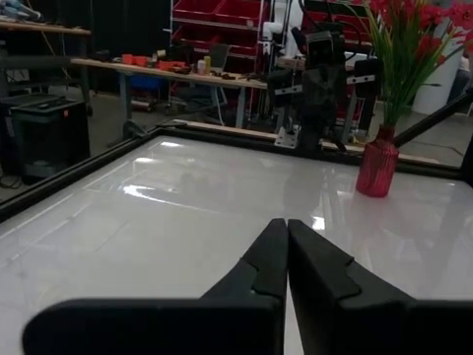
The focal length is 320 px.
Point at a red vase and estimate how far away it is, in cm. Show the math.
Position in the image: (379, 162)
Endpoints: (370, 196), (388, 126)
Apparent span = sqrt((388 - 370)**2 + (196 - 126)**2) = 72 px
Actual span ~ 12.9 cm
Distance from the camera = focal length * actual span / apparent span = 320 * 12.9 / 72 = 57.3 cm
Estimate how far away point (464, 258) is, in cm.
42.8
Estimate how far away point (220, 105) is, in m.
3.56
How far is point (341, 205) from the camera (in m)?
0.54
